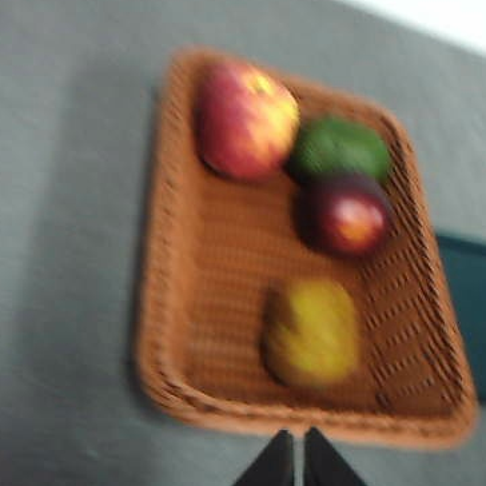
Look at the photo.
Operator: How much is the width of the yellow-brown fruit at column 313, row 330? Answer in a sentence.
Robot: In reality, the yellow-brown fruit at column 313, row 330 is 5.7 cm wide.
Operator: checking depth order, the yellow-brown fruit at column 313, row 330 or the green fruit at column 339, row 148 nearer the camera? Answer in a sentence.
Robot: Between the yellow-brown fruit at column 313, row 330 and the green fruit at column 339, row 148, the one closer to the camera is the yellow-brown fruit.
